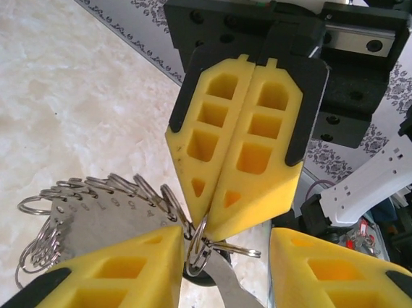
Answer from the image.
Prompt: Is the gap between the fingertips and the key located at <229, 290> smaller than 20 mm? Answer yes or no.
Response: no

